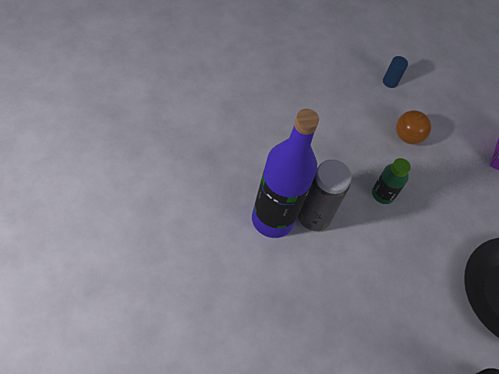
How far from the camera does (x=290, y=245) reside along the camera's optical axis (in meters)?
1.024

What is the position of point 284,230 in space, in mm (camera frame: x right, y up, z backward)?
(58, -73, -1005)

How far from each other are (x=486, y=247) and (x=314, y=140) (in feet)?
1.188

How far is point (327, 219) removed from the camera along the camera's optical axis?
39.34 inches

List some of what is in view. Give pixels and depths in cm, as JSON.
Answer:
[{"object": "cylinder", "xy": [395, 72], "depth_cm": 118.0}]

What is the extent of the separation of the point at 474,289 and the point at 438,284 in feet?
0.192

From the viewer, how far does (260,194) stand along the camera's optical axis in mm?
950

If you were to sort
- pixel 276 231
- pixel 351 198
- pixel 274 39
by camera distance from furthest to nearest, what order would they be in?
pixel 274 39 → pixel 351 198 → pixel 276 231

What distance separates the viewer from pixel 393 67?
46.29 inches

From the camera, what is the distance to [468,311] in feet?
3.293

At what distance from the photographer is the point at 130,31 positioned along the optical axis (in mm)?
1214

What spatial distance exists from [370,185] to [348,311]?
0.249m

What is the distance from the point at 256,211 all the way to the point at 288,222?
0.184 ft

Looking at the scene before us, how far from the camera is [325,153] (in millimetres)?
1125

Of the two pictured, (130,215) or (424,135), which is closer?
(130,215)

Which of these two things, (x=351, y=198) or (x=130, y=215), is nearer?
(x=130, y=215)

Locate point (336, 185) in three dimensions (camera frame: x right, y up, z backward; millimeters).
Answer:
(133, 2, -915)

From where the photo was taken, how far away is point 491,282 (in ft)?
3.380
